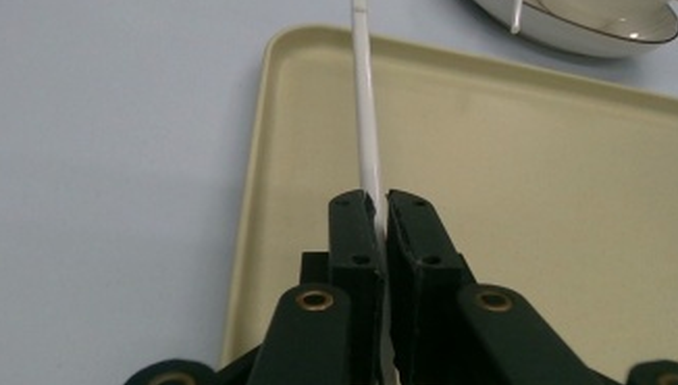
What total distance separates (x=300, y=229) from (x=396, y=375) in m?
0.08

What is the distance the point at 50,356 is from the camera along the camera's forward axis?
11.8 centimetres

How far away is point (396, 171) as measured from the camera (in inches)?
7.71

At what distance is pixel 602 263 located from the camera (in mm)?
190

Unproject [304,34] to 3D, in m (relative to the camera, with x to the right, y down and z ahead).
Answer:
(-0.018, -0.081, 0.234)

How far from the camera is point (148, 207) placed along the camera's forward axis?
6.20 inches

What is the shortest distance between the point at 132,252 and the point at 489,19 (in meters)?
0.29

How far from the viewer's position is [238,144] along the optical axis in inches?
7.40

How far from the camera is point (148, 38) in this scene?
22.1 centimetres

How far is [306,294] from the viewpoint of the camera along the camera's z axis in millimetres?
72

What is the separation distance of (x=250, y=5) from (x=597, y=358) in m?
0.24

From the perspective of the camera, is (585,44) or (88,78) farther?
(585,44)

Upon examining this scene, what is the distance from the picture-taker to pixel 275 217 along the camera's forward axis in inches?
6.44

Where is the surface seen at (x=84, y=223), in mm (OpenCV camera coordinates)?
(-84, 10, 147)

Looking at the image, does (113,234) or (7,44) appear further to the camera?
(7,44)

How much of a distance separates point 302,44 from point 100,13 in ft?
0.34

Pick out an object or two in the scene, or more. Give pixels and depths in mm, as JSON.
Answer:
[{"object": "beige tray", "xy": [566, 194], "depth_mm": 214}, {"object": "thin white chopstick", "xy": [367, 111], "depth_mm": 144}]

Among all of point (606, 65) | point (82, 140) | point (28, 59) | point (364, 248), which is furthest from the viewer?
point (606, 65)
